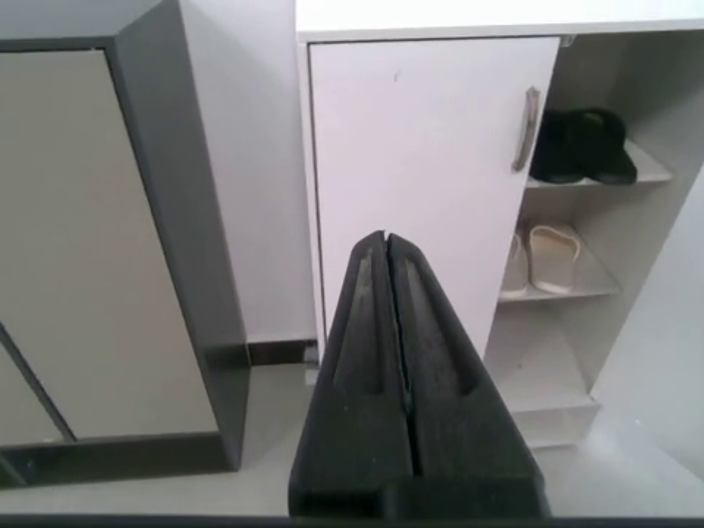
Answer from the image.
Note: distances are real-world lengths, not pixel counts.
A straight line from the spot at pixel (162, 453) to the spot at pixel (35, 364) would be 22cm long.
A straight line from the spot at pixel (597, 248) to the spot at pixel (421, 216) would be 33cm long.
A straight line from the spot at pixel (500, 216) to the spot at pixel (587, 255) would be 26cm long.
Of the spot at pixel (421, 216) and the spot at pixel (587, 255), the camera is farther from the spot at pixel (587, 255).
